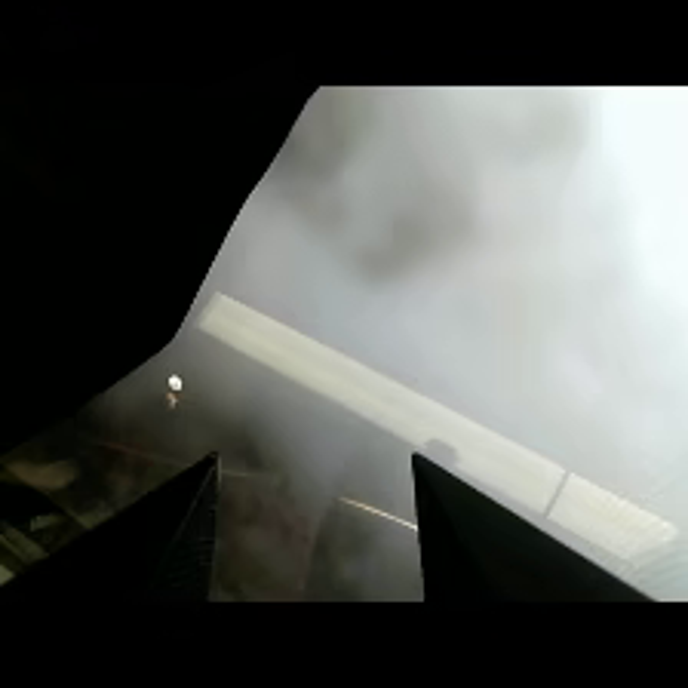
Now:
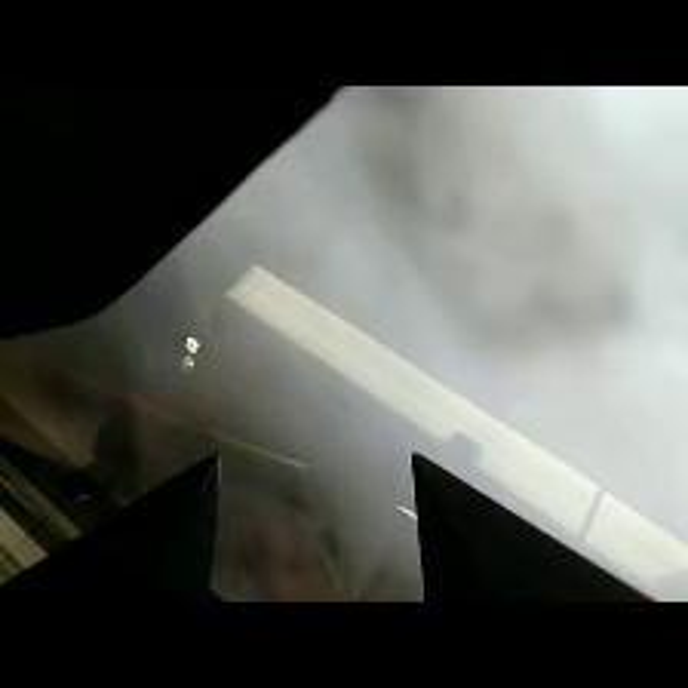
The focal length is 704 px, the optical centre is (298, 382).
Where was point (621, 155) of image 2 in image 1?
[483, 161]
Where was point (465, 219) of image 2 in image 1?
[362, 230]
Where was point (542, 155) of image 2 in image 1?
[419, 167]
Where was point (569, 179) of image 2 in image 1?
[444, 186]
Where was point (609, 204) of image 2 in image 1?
[480, 204]
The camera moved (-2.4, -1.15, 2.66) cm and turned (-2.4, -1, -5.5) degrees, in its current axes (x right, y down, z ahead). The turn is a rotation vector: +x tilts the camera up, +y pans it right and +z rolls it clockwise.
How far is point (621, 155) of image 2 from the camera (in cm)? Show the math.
Match in image 1: (483, 161)
Lens distortion: small
With the camera's turn undone = (483, 161) rotated by (2.4, 1, 5.5) degrees = (521, 147)
Parallax in x = 521 - 621 = -100 px
Pixels from centre = 521 - 298 = 223 px
Depth = (focal length * move right - pixels from centre * move ahead) / parallax = (704 * (-2.4) - 223 * 2.66) / (-100) = (-1689.6 - 593.18) / (-100) = -2282.78 / (-100) = 22.8 cm
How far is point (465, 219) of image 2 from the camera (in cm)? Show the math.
Match in image 1: (362, 230)
Lens distortion: small
With the camera's turn undone = (362, 230) rotated by (2.4, 1, 5.5) degrees = (391, 206)
Parallax in x = 391 - 465 = -74 px
Pixels from centre = 391 - 298 = 93 px
Depth = (focal length * move right - pixels from centre * move ahead) / parallax = (704 * (-2.4) - 93 * 2.66) / (-74) = (-1689.6 - 247.38) / (-74) = -1936.98 / (-74) = 26.2 cm
